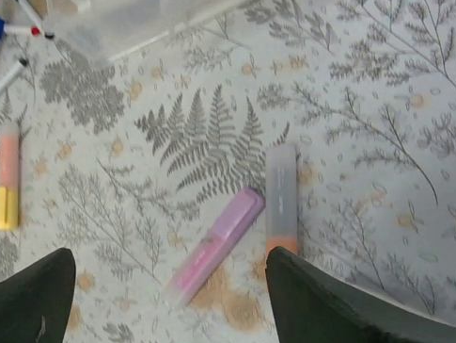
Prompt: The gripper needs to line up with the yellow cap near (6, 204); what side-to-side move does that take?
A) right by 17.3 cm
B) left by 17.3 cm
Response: B)

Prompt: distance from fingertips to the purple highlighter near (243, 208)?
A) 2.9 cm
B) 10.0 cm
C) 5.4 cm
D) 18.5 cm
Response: D)

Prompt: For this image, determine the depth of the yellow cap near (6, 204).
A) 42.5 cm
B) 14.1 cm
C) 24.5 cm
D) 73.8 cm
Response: A)

